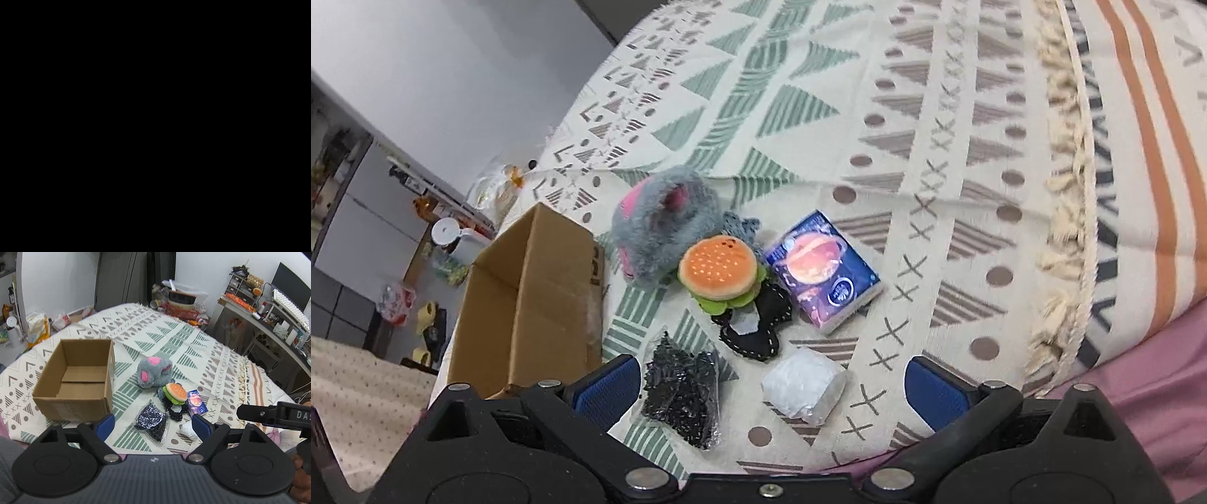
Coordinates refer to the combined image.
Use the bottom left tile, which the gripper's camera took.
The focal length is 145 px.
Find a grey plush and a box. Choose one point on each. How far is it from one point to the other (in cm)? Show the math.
Grey plush: pixel (153, 374), depth ≈ 34.4 cm
Box: pixel (77, 380), depth ≈ 36.0 cm
Gap across the image ≈ 20.9 cm
Depth gap = 36.0 - 34.4 = 1.6 cm
Total distance = sqrt(gap across the image^2 + depth gap^2) = sqrt(20.9^2 + 1.6^2) = 21.0 cm
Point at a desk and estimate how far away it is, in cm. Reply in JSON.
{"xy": [272, 334], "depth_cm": 52.5}
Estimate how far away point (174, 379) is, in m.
0.432
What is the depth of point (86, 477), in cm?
4.4
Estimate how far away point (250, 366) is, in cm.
61.6
